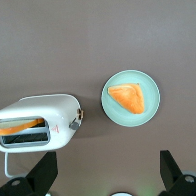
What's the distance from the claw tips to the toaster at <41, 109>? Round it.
38cm
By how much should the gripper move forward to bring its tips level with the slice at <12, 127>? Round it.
25cm
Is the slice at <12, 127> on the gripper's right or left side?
left
